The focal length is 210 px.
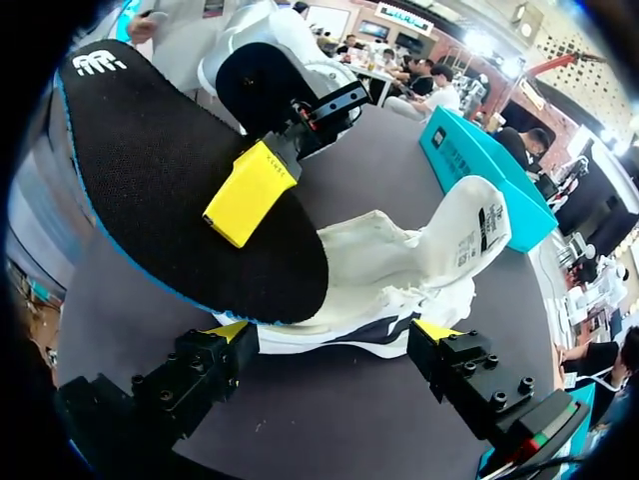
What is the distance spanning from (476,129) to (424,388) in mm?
703

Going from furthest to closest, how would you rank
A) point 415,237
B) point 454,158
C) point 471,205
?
point 454,158 > point 415,237 > point 471,205

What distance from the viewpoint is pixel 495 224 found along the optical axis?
9.5 centimetres

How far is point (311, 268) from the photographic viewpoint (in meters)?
0.114

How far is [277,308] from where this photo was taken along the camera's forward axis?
0.282 ft

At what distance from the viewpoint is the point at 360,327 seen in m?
0.130

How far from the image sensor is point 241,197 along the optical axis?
7.6cm

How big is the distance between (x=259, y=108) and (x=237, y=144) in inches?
2.39

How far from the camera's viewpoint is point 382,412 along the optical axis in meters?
0.163

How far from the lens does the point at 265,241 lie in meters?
0.093

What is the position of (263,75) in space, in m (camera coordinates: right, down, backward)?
(-0.050, -0.120, -0.106)

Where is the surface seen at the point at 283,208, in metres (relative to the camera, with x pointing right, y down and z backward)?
(-0.028, -0.020, -0.111)

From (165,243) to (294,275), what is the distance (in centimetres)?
6.3

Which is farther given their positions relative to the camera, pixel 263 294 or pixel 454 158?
pixel 454 158

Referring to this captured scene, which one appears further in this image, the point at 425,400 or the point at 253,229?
the point at 425,400

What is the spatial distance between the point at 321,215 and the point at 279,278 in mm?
203

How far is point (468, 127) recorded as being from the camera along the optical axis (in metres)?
0.481

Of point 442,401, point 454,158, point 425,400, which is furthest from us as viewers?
point 454,158

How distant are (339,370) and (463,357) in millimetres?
152

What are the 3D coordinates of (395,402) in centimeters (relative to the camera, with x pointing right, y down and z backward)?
(6.6, 16.7, -17.2)

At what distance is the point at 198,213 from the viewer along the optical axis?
6.6 centimetres

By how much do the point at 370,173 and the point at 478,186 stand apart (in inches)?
11.14

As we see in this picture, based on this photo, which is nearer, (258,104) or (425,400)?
(258,104)
